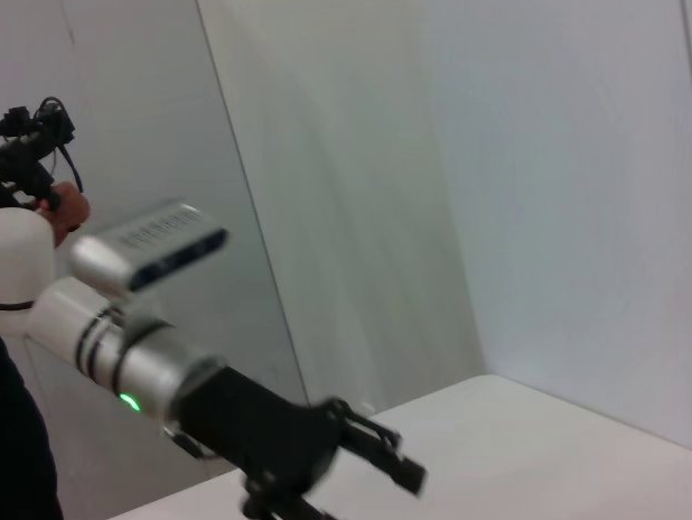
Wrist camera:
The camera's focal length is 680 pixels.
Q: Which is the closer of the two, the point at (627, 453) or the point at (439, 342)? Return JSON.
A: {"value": "point at (627, 453)"}
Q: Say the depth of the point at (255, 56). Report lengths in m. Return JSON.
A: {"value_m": 1.756}
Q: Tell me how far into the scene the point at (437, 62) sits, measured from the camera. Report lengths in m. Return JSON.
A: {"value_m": 0.818}
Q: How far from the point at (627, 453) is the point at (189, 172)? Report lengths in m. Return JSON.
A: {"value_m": 1.592}
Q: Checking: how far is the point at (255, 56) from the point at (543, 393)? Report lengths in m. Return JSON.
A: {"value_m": 1.270}
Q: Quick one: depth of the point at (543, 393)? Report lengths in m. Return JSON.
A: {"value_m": 0.787}
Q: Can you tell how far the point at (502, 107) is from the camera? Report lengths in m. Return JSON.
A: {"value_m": 0.722}
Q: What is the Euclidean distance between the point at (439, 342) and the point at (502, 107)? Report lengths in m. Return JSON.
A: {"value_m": 0.645}
